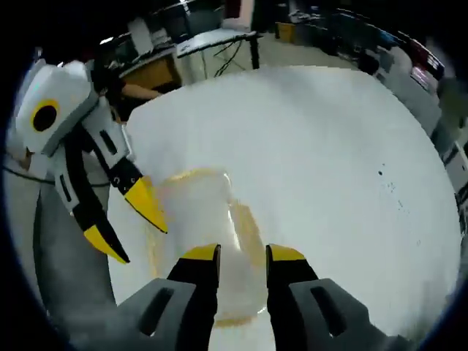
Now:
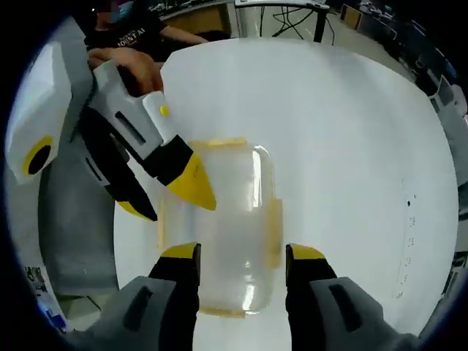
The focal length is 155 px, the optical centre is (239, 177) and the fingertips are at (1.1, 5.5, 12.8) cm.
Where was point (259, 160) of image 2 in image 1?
[222, 185]
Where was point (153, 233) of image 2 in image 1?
[147, 271]
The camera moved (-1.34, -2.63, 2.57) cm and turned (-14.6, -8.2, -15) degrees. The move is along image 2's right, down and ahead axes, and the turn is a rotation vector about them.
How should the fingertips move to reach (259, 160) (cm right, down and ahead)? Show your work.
Same point in image 1: (222, 185)
Lens distortion: small
With the camera's turn undone = (222, 185) rotated by (14.6, 8.2, 15) degrees = (248, 144)
Parallax in y = 144 − 160 = -16 px
Pixels from centre = 144 − 177 = -33 px
Depth = (focal length × move down − pixels from centre × move ahead) / parallax = (155 × (-2.63) − (-33) × 2.57) / (-16) = (-407.65 − (-84.81)) / (-16) = -322.84 / (-16) = 20.2 cm
Right of the camera = (x − centre x) × depth / focal length = (259 − 239) × 20.2 / 155 = 2.6 cm
Down from the camera = (y − centre y) × depth / focal length = (160 − 177) × 20.2 / 155 = -2.2 cm
Offset = (right, down, depth) − fingertips = (2.6, -2.2, 20.2) − (1.1, 5.5, 12.8) = (1.5, -7.7, 7.4) cm
Between the fingers? no
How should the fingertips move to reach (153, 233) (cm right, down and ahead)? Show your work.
Same point in image 1: (147, 271)
Lens distortion: too large to triangulate
Estimated depth ≈ 19.9 cm
Right of the camera ≈ -13.1 cm
Down from the camera ≈ 8.5 cm
Offset = (right, down, depth) − fingertips = (-13.1, 8.5, 19.9) − (1.1, 5.5, 12.8) = (-14.2, 3.0, 7.1) cm
Between the fingers? no
